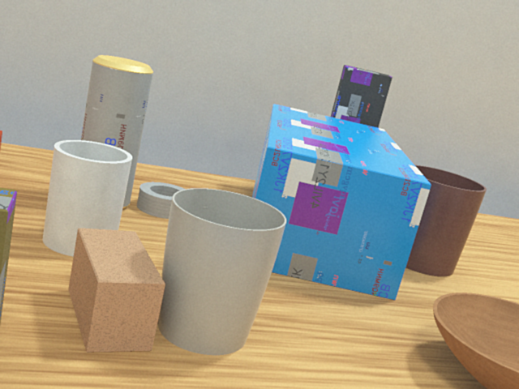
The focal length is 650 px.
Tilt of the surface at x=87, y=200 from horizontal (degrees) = 89
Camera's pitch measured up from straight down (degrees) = 74
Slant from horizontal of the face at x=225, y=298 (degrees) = 85
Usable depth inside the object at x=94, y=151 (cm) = 6.7
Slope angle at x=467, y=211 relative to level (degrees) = 87
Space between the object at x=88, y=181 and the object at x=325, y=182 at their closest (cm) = 10.1
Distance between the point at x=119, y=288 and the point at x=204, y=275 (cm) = 4.8
